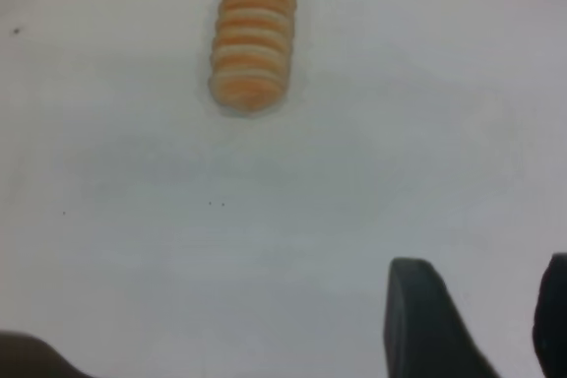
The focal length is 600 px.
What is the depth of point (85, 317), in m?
0.406
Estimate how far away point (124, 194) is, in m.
0.446
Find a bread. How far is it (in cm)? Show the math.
Pixel: (252, 31)
Endpoints: (215, 28), (293, 38)
Apparent size = sqrt((293 - 215)^2 + (38 - 28)^2) = 79 px
Real size ≈ 6.3 cm
Distance = focal length * real size / apparent size = 600 * 6.3 / 79 = 47.8 cm
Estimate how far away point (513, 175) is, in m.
0.468
